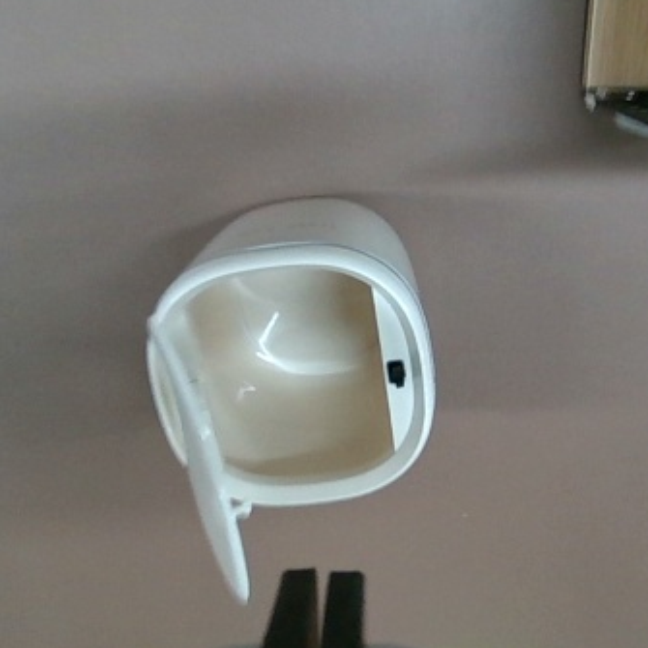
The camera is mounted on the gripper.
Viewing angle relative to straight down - 22 degrees
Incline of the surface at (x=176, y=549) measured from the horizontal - 0 degrees
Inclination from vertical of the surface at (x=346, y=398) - 4 degrees
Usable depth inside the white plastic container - 141 mm
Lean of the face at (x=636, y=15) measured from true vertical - 1 degree
